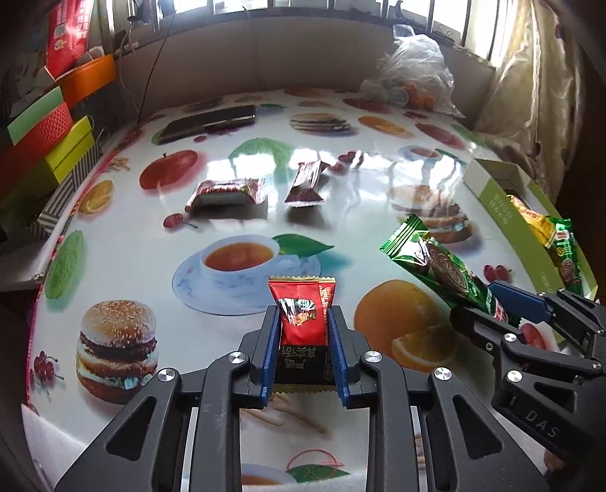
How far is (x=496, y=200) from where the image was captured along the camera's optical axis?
0.190m

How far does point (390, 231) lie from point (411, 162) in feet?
0.445

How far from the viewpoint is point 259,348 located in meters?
0.083

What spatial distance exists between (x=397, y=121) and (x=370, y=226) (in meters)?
0.286

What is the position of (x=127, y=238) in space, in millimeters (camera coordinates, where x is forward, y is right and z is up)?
(177, -166, 15)

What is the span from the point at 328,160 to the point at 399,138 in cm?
14.1

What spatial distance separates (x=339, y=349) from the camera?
3.27 inches

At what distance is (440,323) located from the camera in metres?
0.139

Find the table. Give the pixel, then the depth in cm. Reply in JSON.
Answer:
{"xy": [125, 235], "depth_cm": 17.9}

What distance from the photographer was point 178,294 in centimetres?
14.9

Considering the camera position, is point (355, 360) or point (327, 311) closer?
point (355, 360)

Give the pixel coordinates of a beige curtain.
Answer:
[530, 76]

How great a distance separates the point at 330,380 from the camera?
0.101m

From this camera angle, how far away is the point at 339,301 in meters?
0.149

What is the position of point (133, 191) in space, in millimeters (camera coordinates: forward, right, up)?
(219, -201, 75)

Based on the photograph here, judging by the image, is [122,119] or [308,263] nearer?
[308,263]

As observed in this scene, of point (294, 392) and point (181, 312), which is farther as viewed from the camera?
point (181, 312)

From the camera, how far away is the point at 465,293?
0.112 m

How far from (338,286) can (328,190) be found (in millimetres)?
100
